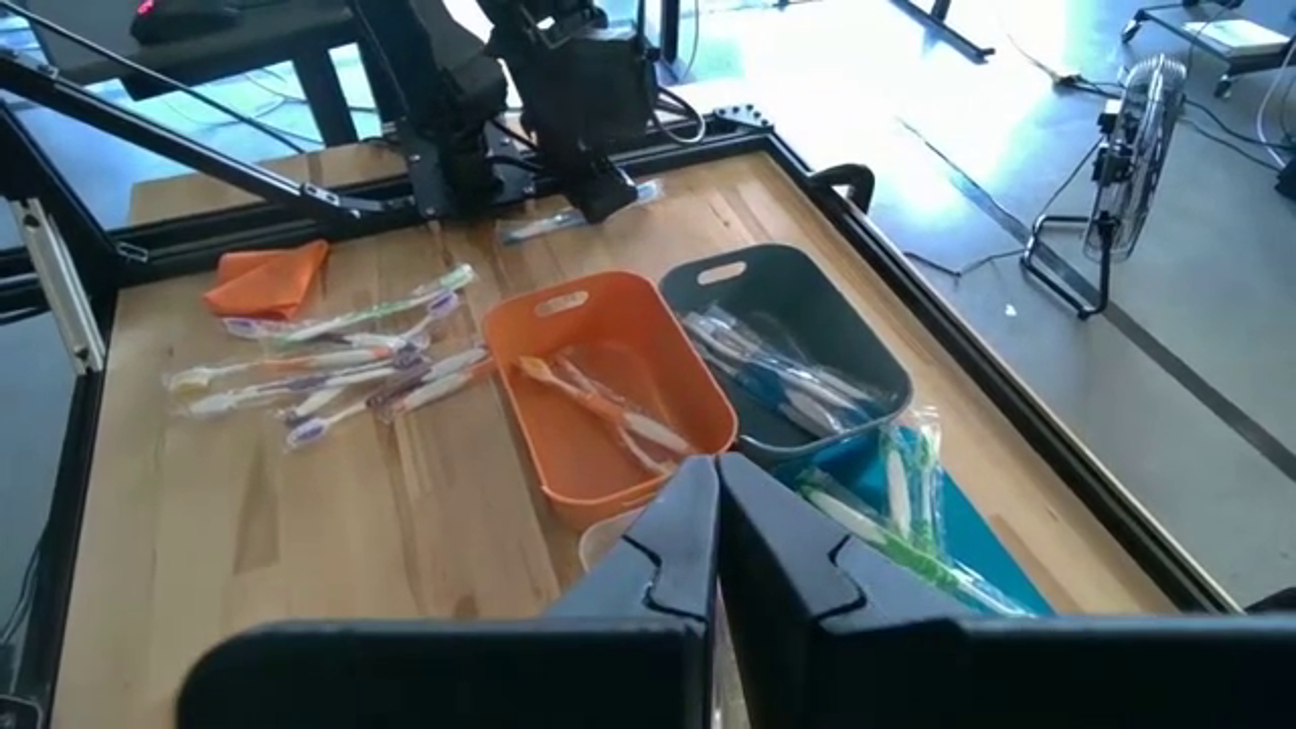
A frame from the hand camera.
Input: Give me the width of the orange cloth near x=264, y=276, please.
Options: 5 cm | 10 cm
Output: 10 cm
Input: Range to the toothbrush near x=592, y=401?
Options: 27 cm | 54 cm
Output: 54 cm
Input: Work out how far the dark grey bin near x=780, y=294 is from the camera's viewpoint.
Options: 36 cm | 62 cm | 21 cm | 12 cm
Output: 62 cm
